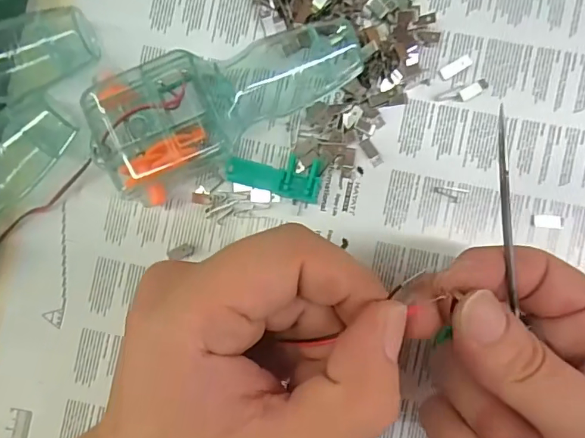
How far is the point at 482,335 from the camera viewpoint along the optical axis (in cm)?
14.4

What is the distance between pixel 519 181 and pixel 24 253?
239mm

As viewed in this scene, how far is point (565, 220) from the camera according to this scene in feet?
0.723

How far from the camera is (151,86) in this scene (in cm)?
20.3

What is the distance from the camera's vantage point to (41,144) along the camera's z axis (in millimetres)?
217

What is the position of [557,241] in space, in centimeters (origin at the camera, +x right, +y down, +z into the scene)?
(12.4, 1.1, 22.0)

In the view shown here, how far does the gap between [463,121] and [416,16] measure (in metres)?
0.054

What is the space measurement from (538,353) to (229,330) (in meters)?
0.094

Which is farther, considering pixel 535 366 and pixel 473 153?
pixel 473 153

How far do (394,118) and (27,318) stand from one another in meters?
0.201

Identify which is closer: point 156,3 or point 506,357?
point 506,357

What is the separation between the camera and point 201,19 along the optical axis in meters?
0.229

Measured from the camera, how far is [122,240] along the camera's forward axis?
22.7 cm

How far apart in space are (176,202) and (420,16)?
14.5cm

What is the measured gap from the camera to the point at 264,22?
0.225m

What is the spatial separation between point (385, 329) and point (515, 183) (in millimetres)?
127

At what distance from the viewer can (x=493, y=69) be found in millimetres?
224

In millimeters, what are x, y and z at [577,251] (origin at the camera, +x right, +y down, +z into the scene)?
(133, 15, 220)

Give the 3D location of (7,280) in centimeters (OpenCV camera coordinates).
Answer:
(-13.8, 3.0, 22.8)

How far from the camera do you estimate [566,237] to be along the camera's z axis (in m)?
0.220
